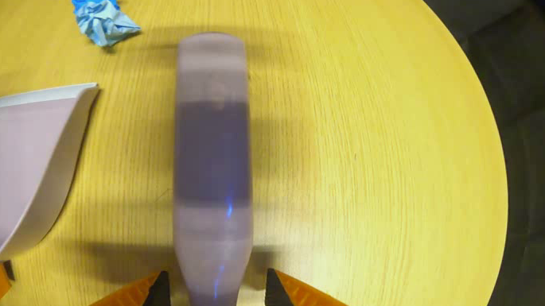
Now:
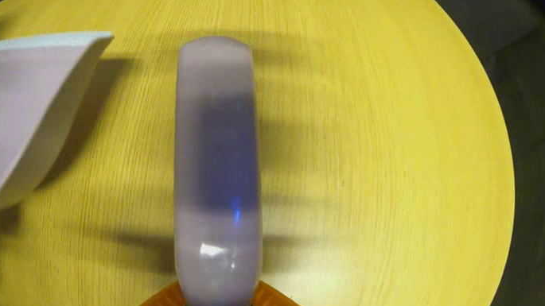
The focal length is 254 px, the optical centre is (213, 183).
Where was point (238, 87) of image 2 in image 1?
moved
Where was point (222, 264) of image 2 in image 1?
moved
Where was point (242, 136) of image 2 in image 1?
moved
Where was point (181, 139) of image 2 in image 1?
moved
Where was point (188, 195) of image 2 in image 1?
moved
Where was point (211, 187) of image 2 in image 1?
moved
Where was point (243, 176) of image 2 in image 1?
moved
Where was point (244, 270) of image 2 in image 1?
moved
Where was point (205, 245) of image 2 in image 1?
moved
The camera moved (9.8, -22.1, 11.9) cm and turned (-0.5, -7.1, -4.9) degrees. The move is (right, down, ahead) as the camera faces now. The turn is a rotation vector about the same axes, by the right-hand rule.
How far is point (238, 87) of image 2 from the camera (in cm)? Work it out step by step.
Match in image 1: it moved, so can't triangulate
Estimated depth ≈ 10.2 cm
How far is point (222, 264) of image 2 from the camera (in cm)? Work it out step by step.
Match in image 1: it moved, so can't triangulate
Estimated depth ≈ 9.3 cm
